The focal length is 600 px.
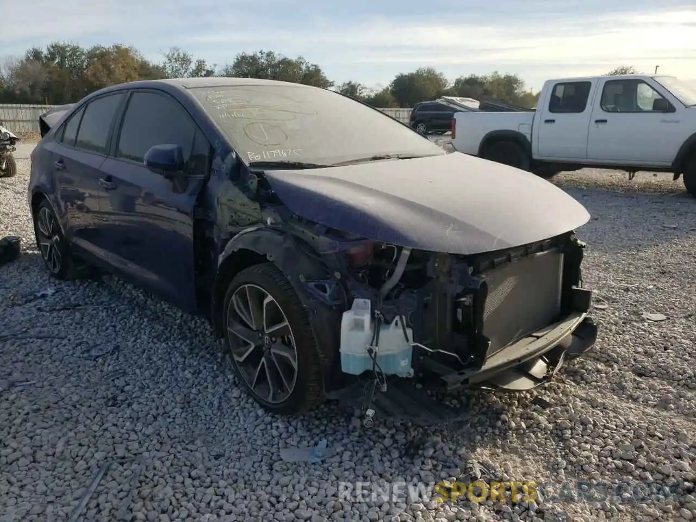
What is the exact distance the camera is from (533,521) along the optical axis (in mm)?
2531

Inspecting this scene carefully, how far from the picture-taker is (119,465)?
2.92 metres

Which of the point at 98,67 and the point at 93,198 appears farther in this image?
the point at 98,67

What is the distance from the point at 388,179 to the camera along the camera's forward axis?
3334mm

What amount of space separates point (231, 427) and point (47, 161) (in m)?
3.46

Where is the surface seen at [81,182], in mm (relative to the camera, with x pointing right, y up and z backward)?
(-2080, 609, -4688)

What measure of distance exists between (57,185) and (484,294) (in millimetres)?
3970

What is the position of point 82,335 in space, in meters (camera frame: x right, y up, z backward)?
(-1.93, -0.54, -4.38)

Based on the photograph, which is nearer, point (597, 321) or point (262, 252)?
point (262, 252)

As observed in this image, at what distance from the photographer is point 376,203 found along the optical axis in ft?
9.62

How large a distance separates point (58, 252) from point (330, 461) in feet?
12.2

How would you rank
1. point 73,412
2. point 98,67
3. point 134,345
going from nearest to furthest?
1. point 73,412
2. point 134,345
3. point 98,67

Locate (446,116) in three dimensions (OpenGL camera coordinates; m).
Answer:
(4.13, 6.04, -25.12)

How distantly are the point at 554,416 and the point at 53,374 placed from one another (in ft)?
9.97

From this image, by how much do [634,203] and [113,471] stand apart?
9.03 metres

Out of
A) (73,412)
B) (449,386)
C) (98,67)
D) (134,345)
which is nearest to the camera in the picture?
(449,386)

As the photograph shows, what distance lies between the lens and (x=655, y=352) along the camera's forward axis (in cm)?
404

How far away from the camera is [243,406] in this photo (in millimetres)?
3420

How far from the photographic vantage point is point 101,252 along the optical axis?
183 inches

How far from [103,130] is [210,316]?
1.89 m

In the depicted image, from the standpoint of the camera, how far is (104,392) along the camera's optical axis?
360 centimetres

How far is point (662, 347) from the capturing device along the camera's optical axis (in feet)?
13.5

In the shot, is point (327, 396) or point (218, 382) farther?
point (218, 382)
